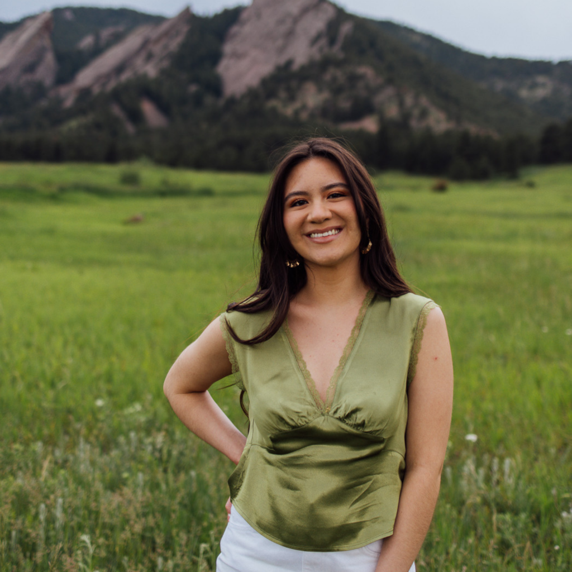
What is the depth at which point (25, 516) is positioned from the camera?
271 centimetres

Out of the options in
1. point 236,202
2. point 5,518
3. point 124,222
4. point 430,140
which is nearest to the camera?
point 5,518

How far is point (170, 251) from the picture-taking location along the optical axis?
13938 mm

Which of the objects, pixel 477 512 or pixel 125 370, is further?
pixel 125 370

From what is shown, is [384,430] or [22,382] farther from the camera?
[22,382]

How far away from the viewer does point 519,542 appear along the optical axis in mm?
2600

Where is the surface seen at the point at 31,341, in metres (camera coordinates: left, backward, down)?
(2.96, -6.04, 0.64)

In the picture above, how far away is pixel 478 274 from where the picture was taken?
994 centimetres

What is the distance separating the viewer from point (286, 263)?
1.98 metres

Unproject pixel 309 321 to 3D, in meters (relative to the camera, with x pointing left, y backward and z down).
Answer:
(-0.08, -1.87, 0.13)

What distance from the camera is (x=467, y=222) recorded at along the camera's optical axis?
1900cm

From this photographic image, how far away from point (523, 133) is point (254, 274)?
62.3 meters

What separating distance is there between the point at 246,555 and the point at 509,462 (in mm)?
2103

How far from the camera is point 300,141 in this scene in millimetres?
2051

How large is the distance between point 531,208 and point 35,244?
67.7 ft

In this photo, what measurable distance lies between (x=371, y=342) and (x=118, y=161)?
212 ft

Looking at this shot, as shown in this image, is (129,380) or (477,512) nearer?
(477,512)

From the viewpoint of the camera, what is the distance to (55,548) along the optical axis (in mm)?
2389

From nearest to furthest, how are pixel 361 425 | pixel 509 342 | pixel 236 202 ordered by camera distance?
pixel 361 425 < pixel 509 342 < pixel 236 202

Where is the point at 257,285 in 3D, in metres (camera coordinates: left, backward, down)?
(0.11, -2.06, 0.00)

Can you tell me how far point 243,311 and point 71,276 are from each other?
916 cm

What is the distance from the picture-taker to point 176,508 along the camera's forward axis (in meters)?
2.77

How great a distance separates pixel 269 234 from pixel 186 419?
0.81 m
